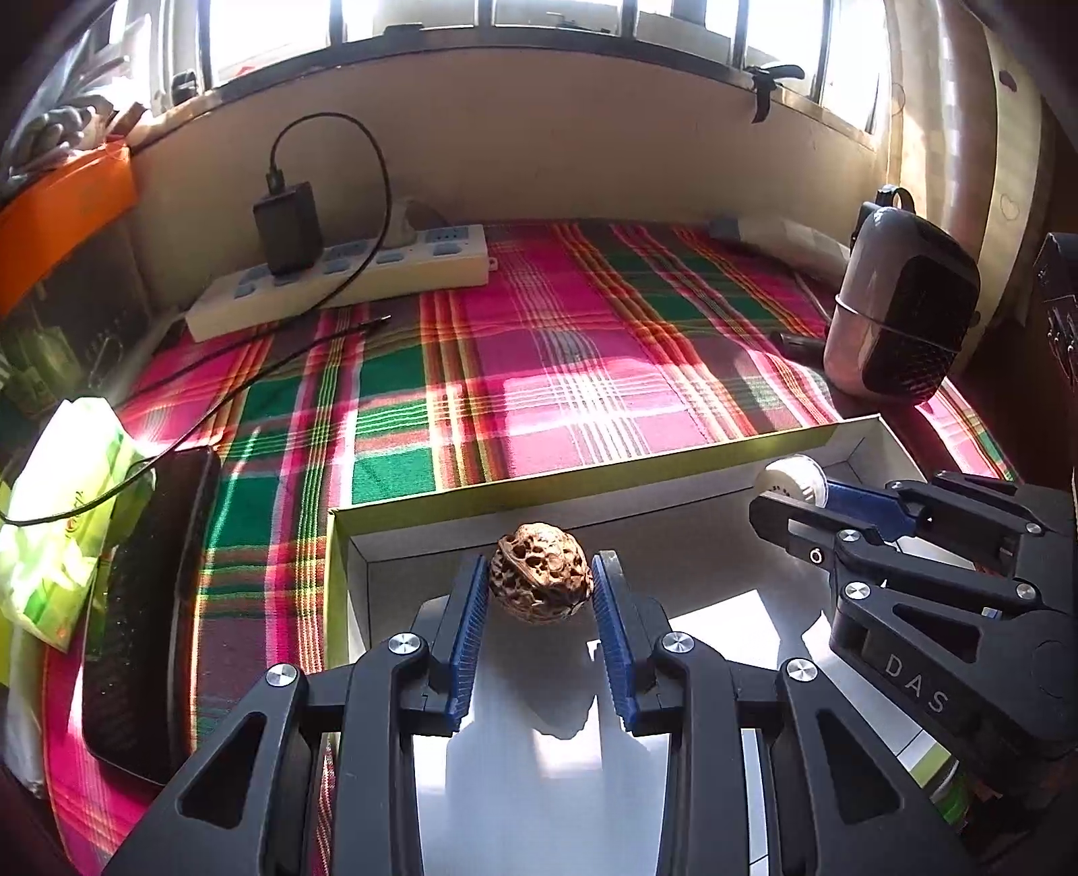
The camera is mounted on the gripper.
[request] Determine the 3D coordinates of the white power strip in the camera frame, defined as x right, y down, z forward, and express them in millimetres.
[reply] (-66, -140, 261)
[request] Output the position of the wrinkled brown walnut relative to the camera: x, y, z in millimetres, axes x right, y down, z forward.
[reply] (1, 32, 109)
